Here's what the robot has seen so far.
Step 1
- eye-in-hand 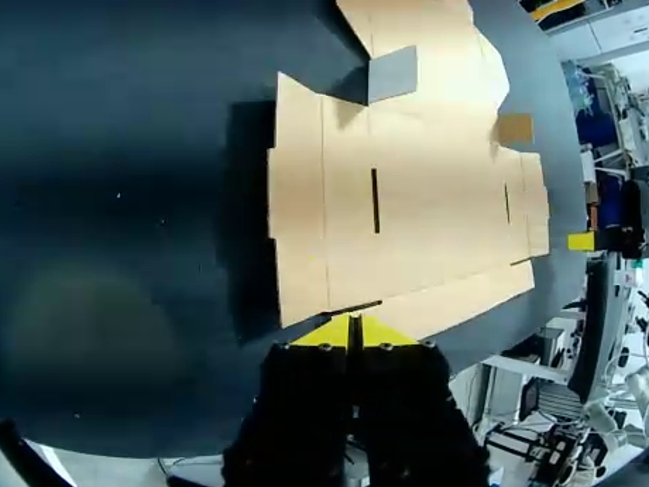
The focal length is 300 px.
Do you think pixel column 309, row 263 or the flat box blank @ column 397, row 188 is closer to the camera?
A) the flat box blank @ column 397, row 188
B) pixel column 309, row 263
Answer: B
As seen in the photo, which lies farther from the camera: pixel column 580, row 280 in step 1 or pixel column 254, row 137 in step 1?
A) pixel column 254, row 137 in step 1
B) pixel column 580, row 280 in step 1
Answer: B
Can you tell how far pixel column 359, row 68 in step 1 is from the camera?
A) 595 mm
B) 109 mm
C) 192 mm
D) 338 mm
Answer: C
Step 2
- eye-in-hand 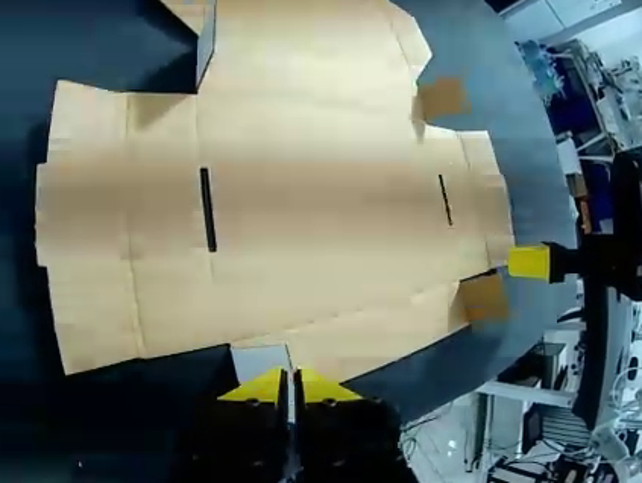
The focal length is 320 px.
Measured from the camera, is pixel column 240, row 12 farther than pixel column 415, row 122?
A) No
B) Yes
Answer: A
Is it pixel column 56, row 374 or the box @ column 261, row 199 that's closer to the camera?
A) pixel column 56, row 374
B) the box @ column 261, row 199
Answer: A
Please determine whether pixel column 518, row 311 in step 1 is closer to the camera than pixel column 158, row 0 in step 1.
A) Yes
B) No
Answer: B
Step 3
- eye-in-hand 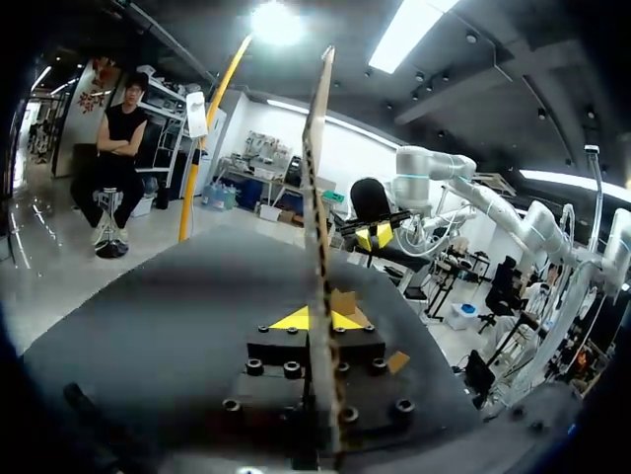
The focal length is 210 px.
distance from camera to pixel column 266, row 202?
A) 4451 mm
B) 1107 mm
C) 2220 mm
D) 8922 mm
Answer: A
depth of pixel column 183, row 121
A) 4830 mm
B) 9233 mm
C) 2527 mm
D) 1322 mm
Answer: C
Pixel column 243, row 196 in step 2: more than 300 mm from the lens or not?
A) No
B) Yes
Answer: A
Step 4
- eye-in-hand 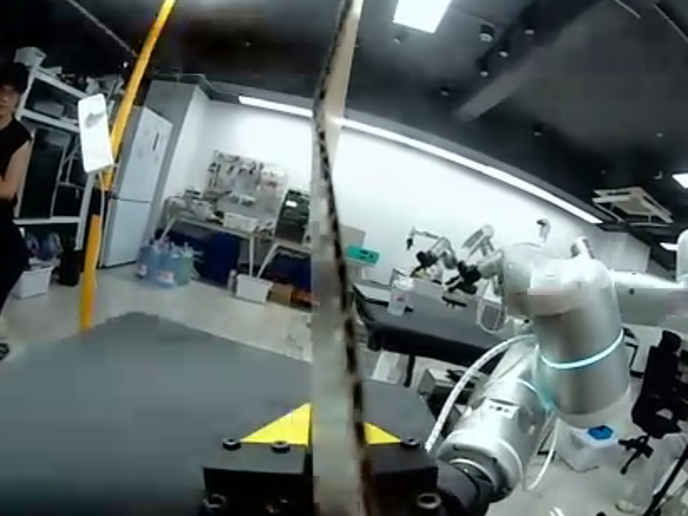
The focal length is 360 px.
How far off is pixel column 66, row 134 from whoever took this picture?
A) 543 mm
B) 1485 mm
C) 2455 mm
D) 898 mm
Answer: C
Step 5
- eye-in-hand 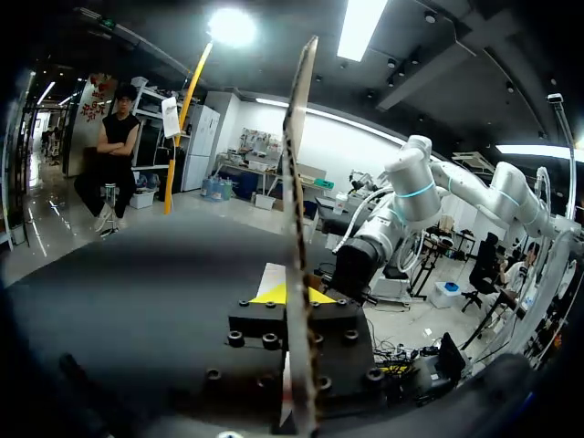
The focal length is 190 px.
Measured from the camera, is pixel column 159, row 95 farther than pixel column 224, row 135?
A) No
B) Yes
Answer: A
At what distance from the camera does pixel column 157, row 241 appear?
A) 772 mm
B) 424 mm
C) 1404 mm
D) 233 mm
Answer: B
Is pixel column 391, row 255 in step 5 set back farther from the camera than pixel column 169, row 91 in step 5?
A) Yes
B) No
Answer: B
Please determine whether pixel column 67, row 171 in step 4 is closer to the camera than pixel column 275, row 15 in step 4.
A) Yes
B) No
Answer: A
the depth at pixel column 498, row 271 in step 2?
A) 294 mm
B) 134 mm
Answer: A
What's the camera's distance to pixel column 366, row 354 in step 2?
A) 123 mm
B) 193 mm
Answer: B
